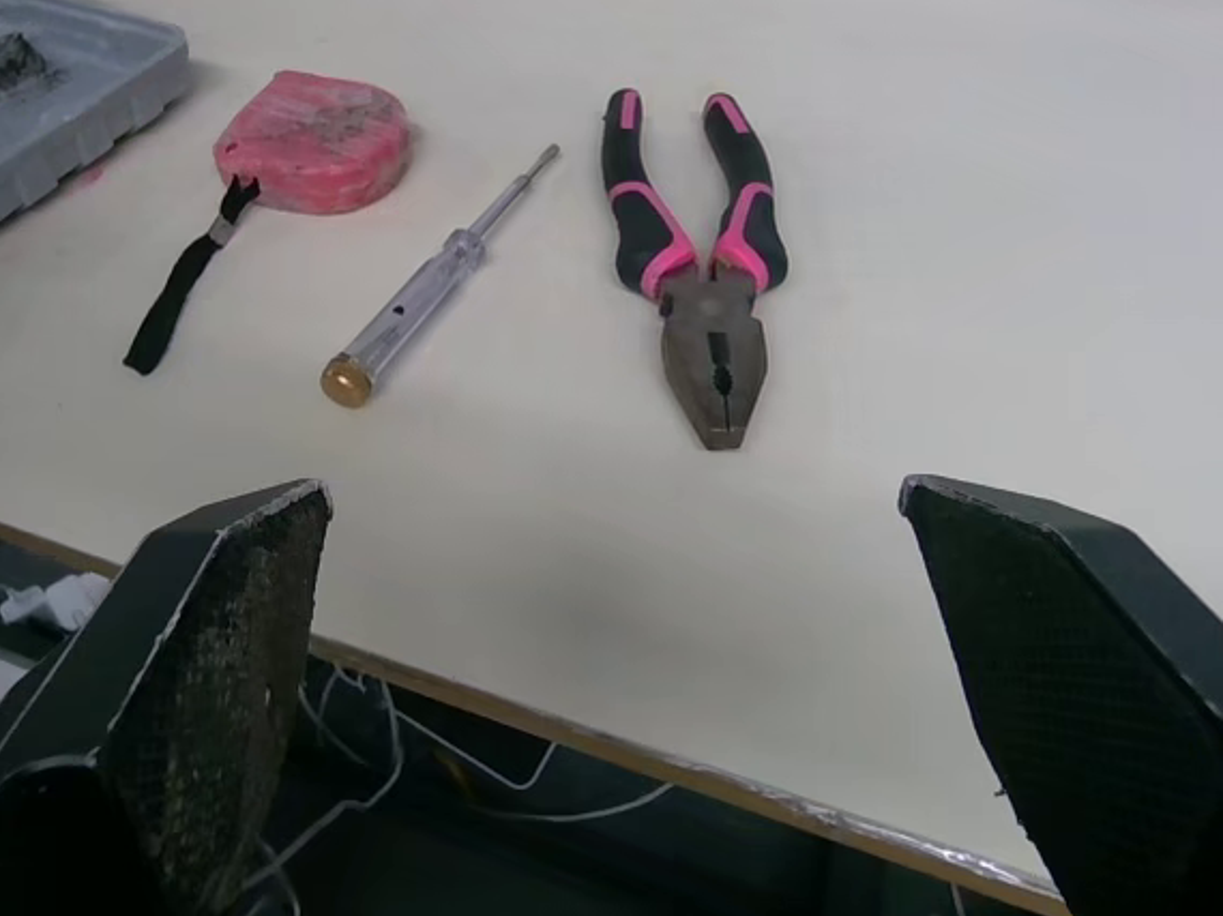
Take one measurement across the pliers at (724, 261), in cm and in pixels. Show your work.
Actual size ≈ 4.9 cm
Edge pixels: (620, 277), (785, 253)
Size in pixels = √((785 - 620)² + (277 - 253)²) = 167 px
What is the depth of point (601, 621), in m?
0.185
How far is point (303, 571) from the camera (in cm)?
9.1
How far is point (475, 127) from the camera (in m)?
0.309
